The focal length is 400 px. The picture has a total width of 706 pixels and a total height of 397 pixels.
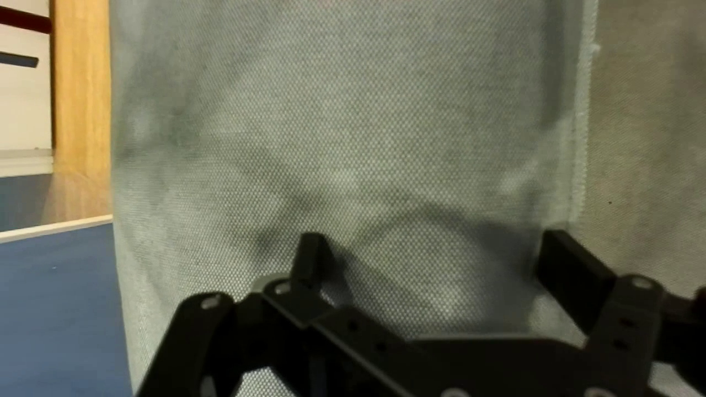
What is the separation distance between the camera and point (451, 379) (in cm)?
7.3

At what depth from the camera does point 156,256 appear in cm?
20.1

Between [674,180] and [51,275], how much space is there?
4.465 ft

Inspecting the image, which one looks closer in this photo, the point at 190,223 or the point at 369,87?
the point at 369,87

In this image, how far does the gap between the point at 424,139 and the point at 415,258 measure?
0.04 meters

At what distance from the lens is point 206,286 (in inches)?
7.16

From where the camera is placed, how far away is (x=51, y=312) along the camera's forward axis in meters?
0.98

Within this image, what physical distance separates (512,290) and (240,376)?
0.10 meters

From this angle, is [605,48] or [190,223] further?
[605,48]

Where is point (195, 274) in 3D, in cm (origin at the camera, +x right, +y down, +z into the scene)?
(-7.3, 3.3, 18.4)

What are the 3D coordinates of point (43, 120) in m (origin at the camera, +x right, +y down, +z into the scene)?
(-1.397, -0.363, 1.813)

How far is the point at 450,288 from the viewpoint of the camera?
0.14 metres

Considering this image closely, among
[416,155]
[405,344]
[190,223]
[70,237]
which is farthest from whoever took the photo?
[70,237]

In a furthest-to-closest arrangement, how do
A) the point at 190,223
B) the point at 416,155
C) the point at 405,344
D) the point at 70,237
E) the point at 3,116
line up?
the point at 3,116 → the point at 70,237 → the point at 190,223 → the point at 416,155 → the point at 405,344

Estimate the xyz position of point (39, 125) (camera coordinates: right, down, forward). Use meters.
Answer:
(-1.416, -0.338, 1.813)

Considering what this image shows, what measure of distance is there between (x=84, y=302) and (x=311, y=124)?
3.778 ft

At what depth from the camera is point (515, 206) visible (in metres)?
0.15

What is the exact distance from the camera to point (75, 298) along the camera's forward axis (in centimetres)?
104.7

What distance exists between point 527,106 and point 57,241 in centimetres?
151.4

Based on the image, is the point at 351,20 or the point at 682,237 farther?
the point at 682,237

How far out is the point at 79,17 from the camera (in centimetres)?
157.8

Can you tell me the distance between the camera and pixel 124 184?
221 mm

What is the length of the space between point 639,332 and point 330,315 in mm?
68
